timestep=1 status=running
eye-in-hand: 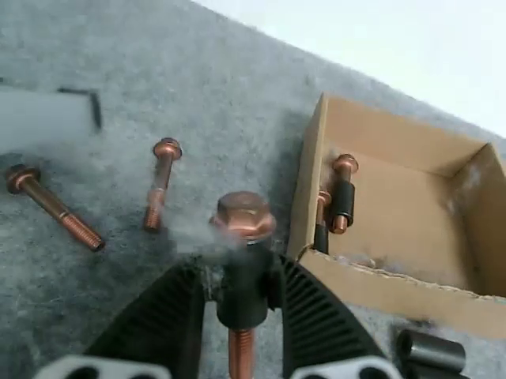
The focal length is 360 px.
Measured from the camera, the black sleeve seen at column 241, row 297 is 11.4cm away.
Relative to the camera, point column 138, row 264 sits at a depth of 22.1cm.
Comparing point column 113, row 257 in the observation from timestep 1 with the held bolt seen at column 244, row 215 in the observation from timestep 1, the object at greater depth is point column 113, row 257 in the observation from timestep 1.
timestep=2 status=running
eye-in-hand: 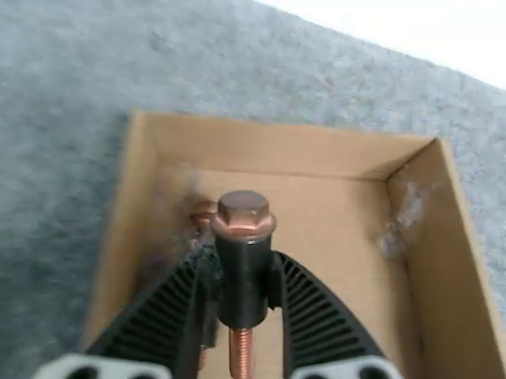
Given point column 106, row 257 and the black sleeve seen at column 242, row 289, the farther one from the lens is point column 106, row 257.
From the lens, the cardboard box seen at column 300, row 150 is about 21.6cm away.
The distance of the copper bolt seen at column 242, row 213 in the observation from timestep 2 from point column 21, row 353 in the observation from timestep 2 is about 13.4cm.
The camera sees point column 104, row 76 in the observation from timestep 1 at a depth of 34.6cm.
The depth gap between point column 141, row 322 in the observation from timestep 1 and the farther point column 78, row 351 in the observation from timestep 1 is 9.2cm.
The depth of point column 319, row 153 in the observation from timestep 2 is 22.2cm.
